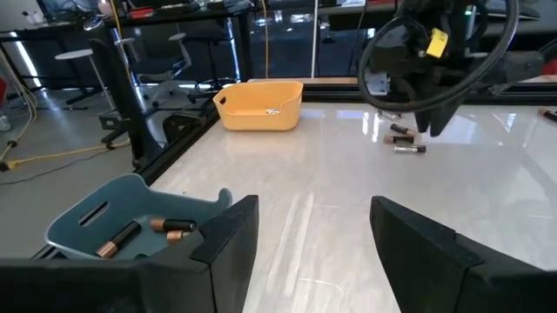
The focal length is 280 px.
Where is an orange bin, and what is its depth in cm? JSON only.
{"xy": [259, 103], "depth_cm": 55.4}
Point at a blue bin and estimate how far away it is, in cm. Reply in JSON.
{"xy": [83, 216], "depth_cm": 27.6}
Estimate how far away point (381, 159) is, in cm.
38.7
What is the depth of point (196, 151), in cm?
45.9
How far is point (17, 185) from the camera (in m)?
1.989
